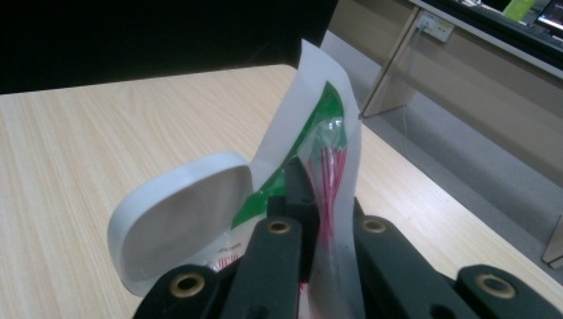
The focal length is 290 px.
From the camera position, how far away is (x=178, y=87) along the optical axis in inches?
18.80

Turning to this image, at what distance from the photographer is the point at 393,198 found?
42.3 centimetres

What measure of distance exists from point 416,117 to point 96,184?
207.8 cm

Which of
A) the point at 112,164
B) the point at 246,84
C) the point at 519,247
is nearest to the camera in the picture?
the point at 112,164

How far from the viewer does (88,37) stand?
2.216ft

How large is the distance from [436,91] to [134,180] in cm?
154.4

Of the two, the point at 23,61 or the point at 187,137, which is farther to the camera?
the point at 23,61

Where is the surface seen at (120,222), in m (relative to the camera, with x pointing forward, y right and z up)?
(0.105, -0.059, -0.023)

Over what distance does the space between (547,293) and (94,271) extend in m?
0.522

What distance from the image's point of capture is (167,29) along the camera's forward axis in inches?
31.26

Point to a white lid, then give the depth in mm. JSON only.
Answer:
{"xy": [179, 222], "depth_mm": 136}

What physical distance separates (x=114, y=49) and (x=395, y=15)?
1.308 metres

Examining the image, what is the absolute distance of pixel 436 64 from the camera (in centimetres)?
142.0

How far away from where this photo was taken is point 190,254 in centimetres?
16.6

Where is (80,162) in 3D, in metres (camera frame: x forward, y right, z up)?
(0.326, -0.228, -0.004)

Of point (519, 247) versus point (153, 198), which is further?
point (519, 247)

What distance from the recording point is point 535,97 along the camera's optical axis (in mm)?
1203

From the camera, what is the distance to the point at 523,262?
0.398m
